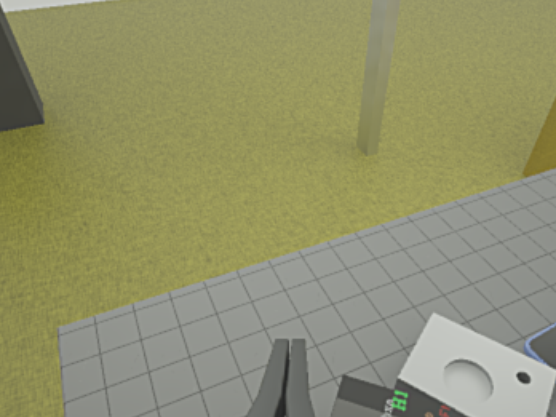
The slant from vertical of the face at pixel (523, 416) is 90 degrees.
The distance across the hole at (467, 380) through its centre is 35 millimeters.
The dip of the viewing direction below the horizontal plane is 40 degrees.
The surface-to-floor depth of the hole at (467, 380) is 5 millimeters.
